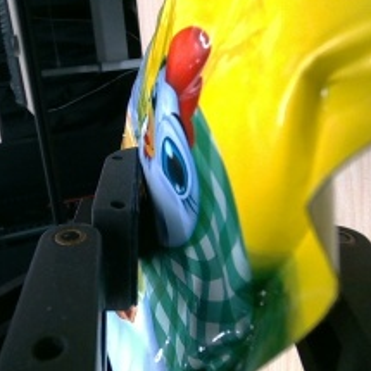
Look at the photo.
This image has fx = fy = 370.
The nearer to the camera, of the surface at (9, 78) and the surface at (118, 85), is the surface at (9, 78).
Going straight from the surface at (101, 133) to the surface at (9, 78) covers 51 cm.
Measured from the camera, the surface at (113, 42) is 159 cm away.
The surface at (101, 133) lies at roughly 189 cm from the camera.
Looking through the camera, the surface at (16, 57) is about 130 cm away.
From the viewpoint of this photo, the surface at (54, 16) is 169 cm away.
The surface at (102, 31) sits 156 cm from the camera.
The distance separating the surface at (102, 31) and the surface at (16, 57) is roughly 42 cm.
